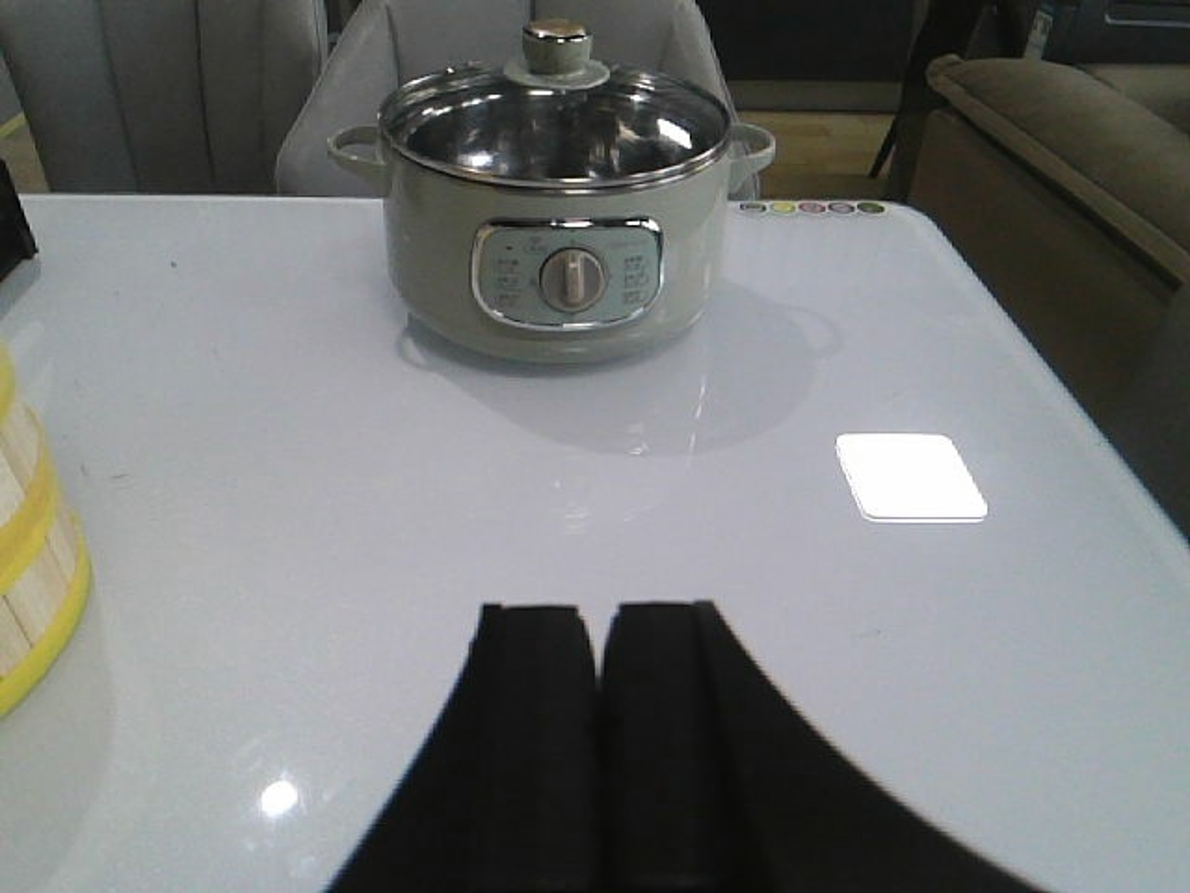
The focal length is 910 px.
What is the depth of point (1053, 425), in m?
0.60
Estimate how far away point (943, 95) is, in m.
1.61
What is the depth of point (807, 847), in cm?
7.2
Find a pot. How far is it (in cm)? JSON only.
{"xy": [555, 186], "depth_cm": 53.8}
